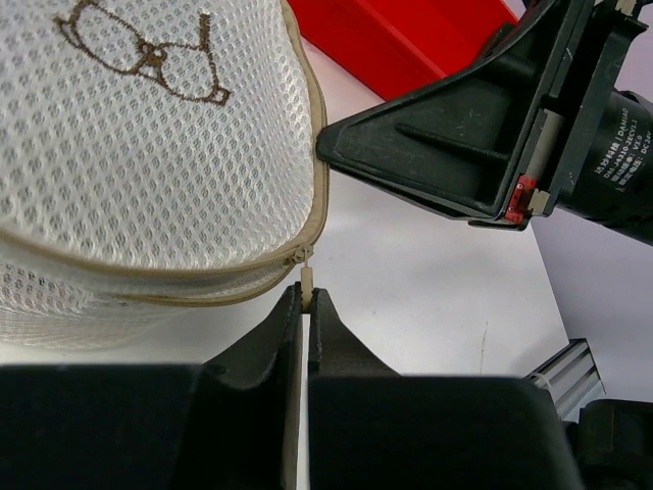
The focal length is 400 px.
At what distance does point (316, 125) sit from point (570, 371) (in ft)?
2.024

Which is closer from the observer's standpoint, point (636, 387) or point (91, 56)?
point (91, 56)

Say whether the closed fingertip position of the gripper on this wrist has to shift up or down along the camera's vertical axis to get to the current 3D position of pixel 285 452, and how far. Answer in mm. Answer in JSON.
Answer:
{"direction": "down", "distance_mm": 20}

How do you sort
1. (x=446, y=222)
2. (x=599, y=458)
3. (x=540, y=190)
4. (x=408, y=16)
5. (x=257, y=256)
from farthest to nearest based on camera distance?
(x=408, y=16), (x=446, y=222), (x=599, y=458), (x=540, y=190), (x=257, y=256)

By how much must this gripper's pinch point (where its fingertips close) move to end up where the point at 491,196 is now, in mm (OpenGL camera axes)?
(74, 39, -13)

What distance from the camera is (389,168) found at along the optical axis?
0.168 m

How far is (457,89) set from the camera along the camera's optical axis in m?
0.167

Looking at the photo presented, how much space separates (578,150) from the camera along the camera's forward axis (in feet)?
0.511

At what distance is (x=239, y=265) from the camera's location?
0.131 m

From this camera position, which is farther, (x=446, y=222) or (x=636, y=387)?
(x=636, y=387)

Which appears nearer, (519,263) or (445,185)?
(445,185)

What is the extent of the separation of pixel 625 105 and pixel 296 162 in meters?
0.144

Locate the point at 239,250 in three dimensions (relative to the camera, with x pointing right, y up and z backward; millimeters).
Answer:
(-28, -1, -133)

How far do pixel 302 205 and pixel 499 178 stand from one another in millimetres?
81

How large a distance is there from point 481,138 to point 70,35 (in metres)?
0.150

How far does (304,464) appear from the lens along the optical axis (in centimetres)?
6.6

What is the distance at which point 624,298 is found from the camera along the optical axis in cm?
60.6

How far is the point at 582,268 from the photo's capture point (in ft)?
2.102

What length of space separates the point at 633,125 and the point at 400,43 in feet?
0.893

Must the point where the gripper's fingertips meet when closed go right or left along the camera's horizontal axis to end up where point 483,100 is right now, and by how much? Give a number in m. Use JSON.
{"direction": "right", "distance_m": 0.073}

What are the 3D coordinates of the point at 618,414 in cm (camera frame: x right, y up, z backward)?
(27.5, -15.6, -36.9)

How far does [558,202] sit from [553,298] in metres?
0.517

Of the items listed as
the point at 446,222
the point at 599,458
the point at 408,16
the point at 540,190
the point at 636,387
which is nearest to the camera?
the point at 540,190

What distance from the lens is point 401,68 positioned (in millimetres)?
424

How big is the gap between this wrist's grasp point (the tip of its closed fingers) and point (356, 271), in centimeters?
23.3

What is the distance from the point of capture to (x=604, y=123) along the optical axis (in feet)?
0.543

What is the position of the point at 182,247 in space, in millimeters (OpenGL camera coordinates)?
(-43, 0, -121)
